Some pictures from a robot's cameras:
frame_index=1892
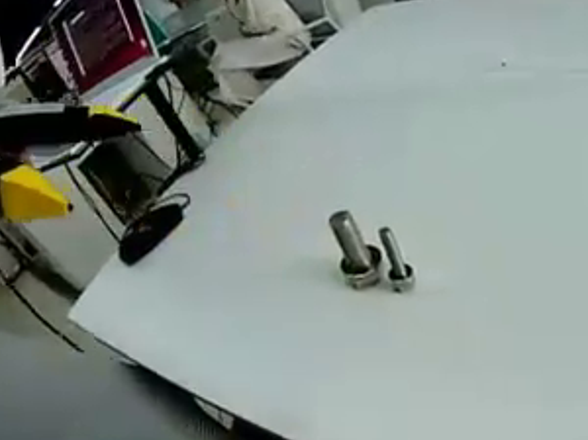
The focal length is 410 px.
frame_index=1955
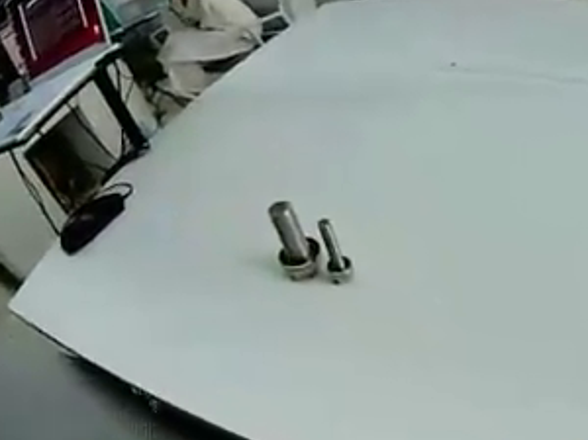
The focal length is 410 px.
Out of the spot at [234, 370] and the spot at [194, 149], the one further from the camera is the spot at [194, 149].
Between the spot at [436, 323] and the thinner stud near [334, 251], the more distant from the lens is the thinner stud near [334, 251].
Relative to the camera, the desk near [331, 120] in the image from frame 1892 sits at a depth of 62.2 cm.
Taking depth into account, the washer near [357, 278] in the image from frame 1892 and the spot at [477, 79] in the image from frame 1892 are 40.2 cm apart.
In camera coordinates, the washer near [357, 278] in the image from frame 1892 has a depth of 33.8 cm.
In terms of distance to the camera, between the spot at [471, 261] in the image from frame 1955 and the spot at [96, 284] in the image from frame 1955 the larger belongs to the spot at [96, 284] in the image from frame 1955.
